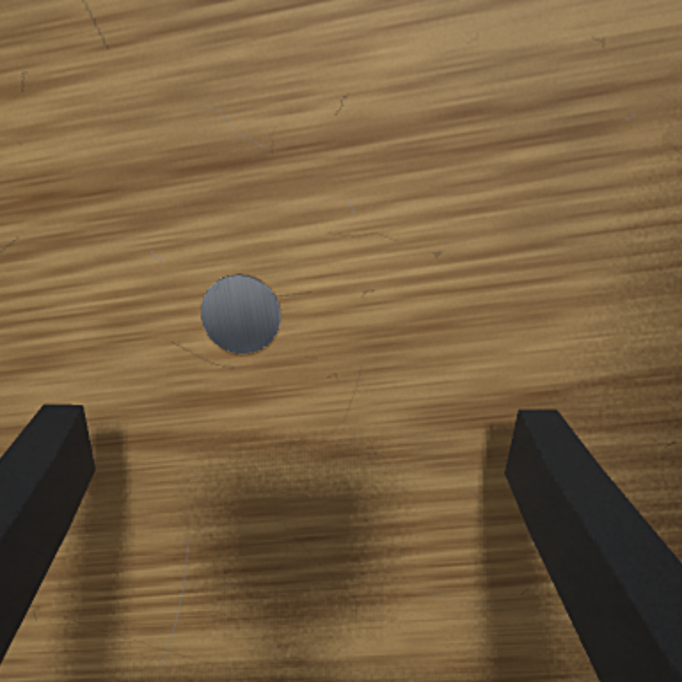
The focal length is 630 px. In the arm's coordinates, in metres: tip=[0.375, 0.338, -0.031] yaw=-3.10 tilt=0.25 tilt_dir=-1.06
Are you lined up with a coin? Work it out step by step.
Coin: at (240, 313)
Going straight down, the gripper lands at: (313, 397)
Error right in the picture: about -0.021 m
Error up in the picture: about 0.025 m
Picture right, in the arm's axes = (cos(yaw), sin(yaw)) = (cos(-3.10), sin(-3.10)) = (-0.999, -0.042)
Picture up, in the arm's axes = (-sin(yaw), cos(yaw)) = (0.042, -0.999)
Move = error right * picture right + error up * picture up = -0.021 * (-0.999, -0.042) + 0.025 * (0.042, -0.999) = (0.022, -0.024) m
Target = tip + move = (0.375, 0.338) + (0.022, -0.024) = (0.397, 0.314) m
Length of the move = sqrt(0.022^2 + (-0.024)^2) = 0.033 m
Lined up (within 0.02 m)? 0.033 >= 0.02, so no
